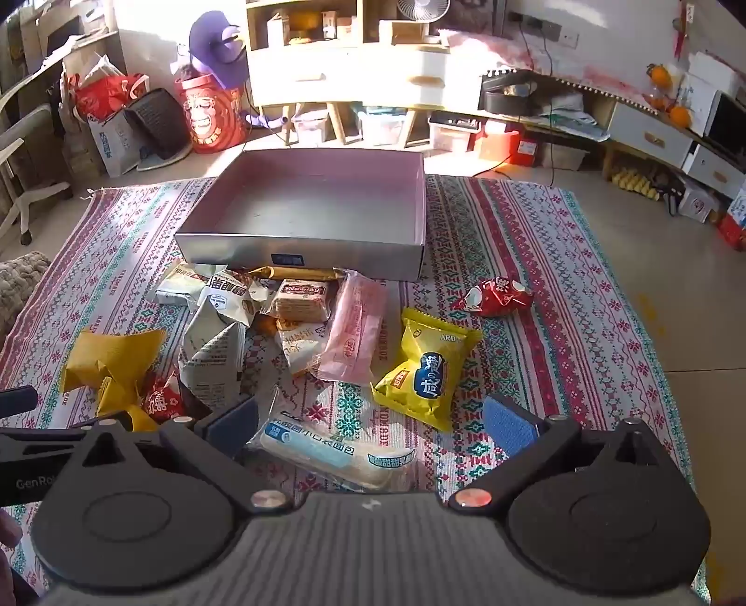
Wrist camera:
Q: How wide must the gripper open to fit around the red packet located at (493,297), in centimeters? Answer in JSON.
A: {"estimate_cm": 3.2}
Q: Depth reading at the yellow packet located at (420,386), in centimeters? Answer in JSON.
A: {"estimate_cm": 22.4}
Q: For the patterned cloth located at (578,354) and the box located at (296,207), which is farther from the camera? Answer in JSON.
A: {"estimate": "box"}
